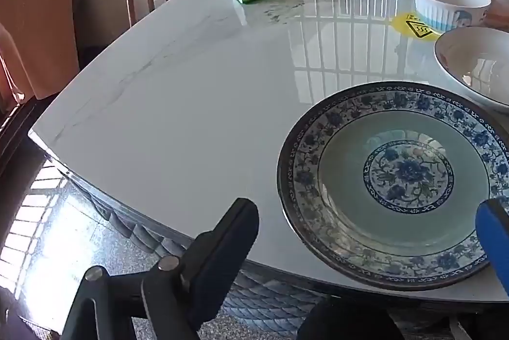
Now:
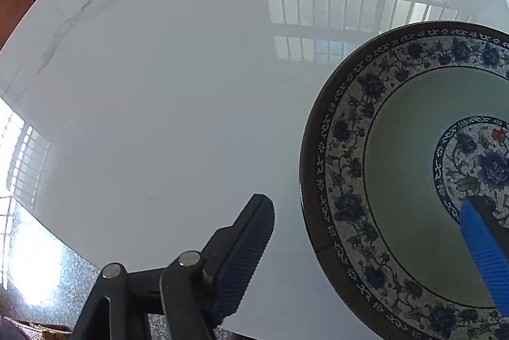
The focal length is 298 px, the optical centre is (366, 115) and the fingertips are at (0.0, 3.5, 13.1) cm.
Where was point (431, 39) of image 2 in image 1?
[379, 93]
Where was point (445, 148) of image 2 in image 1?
[375, 156]
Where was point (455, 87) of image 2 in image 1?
[393, 122]
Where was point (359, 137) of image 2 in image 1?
[321, 146]
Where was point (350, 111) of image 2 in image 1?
[317, 131]
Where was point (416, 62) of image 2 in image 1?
[366, 107]
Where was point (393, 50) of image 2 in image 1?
[351, 99]
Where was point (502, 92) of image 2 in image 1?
[429, 126]
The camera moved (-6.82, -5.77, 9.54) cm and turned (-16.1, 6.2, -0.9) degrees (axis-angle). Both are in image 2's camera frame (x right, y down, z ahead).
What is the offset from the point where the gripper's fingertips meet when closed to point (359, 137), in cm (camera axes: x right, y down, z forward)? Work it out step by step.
In image 1: (321, 146)
Lens distortion: small
Without the rotation = (321, 146) rotated by (16.1, -6.2, 0.9) degrees = (287, 60)
Parallax in y = 60 − 137 = -77 px
Pixels from centre = 60 − 115 = -55 px
Depth = (focal length × move down − pixels from centre × move ahead) / parallax = (298 × (-5.77) − (-55) × 9.54) / (-77) = (-1719.46 − (-524.7)) / (-77) = -1194.76 / (-77) = 15.5 cm
Right of the camera = (x − centre x) × depth / focal length = (359 − 366) × 15.5 / 298 = -0.4 cm
Down from the camera = (y − centre y) × depth / focal length = (137 − 115) × 15.5 / 298 = 1.1 cm
From the fingertips = (right, down, depth) − fingertips = (-0.4, 1.1, 15.5) − (0.0, 3.5, 13.1) = (-0.4, -2.4, 2.4) cm
Between the fingers? no
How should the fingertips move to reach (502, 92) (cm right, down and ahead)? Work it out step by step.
In image 1: (429, 126)
Lens distortion: too large to triangulate
Estimated depth ≈ 18.0 cm
Right of the camera ≈ 8.9 cm
Down from the camera ≈ -1.6 cm
From the fingertips = (right, down, depth) − fingertips = (8.9, -1.6, 18.0) − (0.0, 3.5, 13.1) = (8.9, -5.1, 4.9) cm
Between the fingers? no
